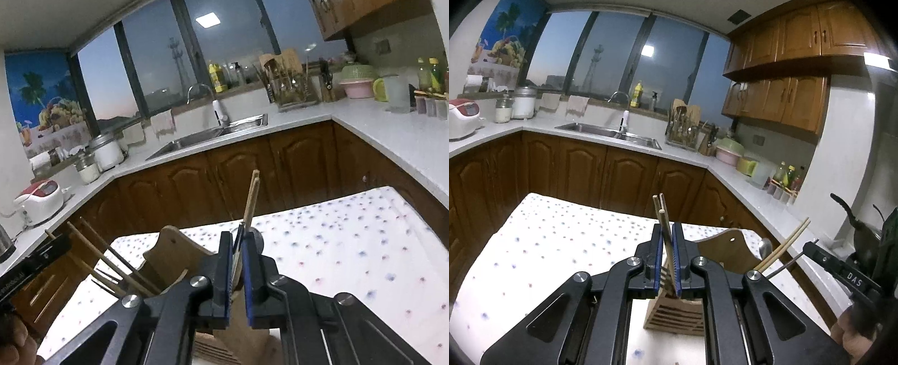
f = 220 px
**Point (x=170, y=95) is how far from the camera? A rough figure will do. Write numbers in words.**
six feet

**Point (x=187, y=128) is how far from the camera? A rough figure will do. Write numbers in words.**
six feet

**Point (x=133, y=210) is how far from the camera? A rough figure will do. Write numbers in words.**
five feet

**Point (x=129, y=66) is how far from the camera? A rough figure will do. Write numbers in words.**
six feet

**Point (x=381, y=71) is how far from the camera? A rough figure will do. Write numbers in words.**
four feet

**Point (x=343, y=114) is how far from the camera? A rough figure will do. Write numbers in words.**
three feet

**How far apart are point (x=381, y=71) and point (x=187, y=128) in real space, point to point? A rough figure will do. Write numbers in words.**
five feet

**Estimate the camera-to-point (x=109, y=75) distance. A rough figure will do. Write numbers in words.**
six feet

